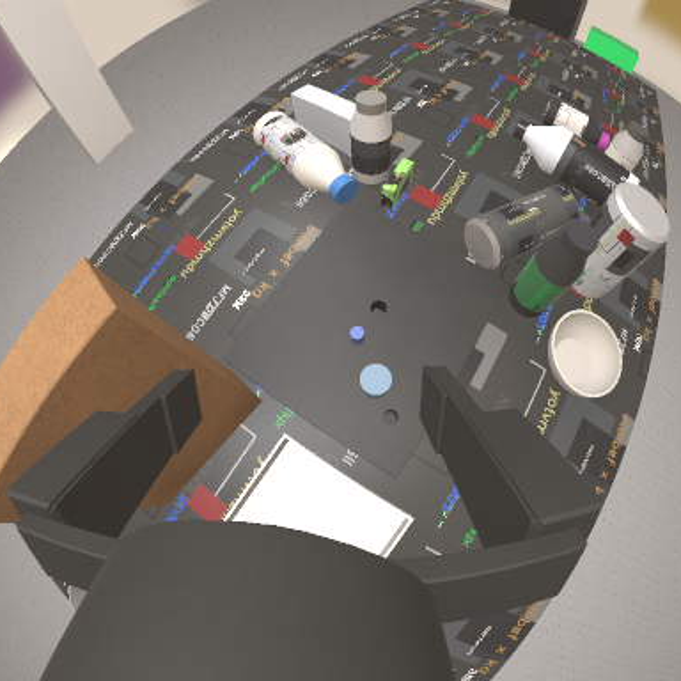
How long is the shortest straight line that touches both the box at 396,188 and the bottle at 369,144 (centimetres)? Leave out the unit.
1.4

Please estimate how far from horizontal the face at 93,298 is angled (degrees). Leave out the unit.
0

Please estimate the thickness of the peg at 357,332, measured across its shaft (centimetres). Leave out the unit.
1.1

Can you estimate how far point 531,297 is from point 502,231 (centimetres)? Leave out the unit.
6.4

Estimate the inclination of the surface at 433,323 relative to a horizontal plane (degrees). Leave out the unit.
0

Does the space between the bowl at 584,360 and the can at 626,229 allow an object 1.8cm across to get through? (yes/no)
Yes.

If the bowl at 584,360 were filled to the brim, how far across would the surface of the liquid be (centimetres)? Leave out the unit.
7.8

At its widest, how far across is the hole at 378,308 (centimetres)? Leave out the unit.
1.5

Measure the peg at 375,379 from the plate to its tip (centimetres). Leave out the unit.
1.8

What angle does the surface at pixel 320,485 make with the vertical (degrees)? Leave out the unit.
90

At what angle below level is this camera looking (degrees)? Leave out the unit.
71

